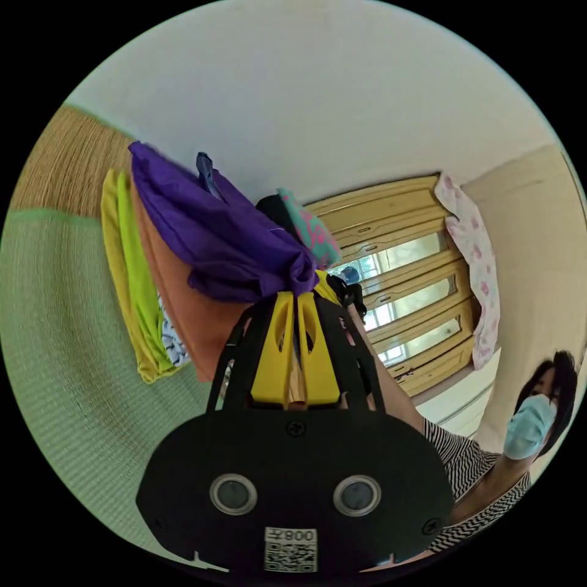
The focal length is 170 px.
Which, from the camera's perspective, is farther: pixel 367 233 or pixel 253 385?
pixel 367 233

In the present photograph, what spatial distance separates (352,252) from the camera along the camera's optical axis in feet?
3.138

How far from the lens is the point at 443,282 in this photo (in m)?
1.016

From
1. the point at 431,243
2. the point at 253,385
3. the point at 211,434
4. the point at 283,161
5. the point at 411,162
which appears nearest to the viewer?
the point at 211,434

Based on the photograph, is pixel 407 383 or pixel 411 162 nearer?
pixel 411 162

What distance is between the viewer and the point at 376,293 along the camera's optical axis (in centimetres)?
102.6

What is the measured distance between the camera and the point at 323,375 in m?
0.070

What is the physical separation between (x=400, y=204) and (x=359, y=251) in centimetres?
44.7

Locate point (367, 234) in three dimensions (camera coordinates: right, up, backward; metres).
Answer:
(0.431, 0.380, -0.931)

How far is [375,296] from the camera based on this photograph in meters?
1.029

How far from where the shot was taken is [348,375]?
2.72 inches

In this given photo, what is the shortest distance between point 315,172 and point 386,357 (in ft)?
4.113

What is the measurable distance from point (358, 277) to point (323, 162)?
67.9cm

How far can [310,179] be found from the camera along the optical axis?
0.758 m

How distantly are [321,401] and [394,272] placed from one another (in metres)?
1.148

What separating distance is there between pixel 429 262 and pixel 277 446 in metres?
1.355

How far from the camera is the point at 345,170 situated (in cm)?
75.2

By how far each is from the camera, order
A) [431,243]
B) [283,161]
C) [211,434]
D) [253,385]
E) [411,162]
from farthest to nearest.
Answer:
[431,243] > [411,162] > [283,161] > [253,385] > [211,434]

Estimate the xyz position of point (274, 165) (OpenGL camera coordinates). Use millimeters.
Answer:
(-78, 524, -558)

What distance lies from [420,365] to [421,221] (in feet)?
3.495

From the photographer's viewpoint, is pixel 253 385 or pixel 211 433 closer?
pixel 211 433

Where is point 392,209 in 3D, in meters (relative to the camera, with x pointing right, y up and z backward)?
(0.616, 0.561, -0.899)

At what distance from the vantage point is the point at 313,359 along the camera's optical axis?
0.077m
